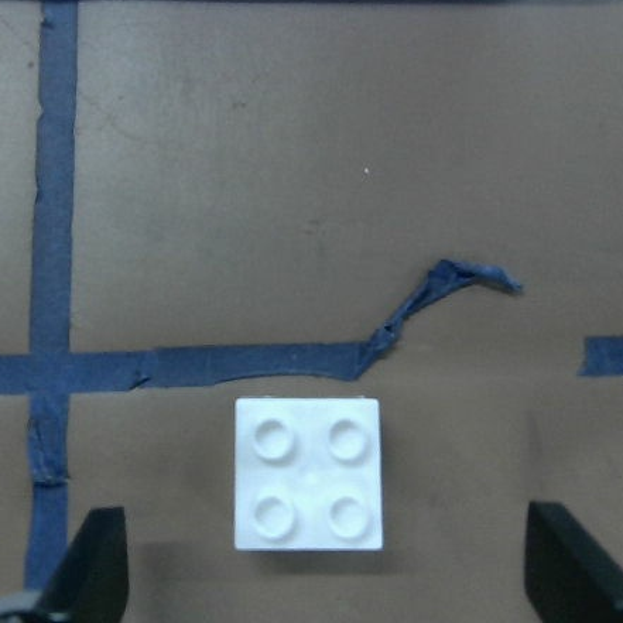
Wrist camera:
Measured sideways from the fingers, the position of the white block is 0.2 in to the left.
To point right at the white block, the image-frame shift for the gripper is up.
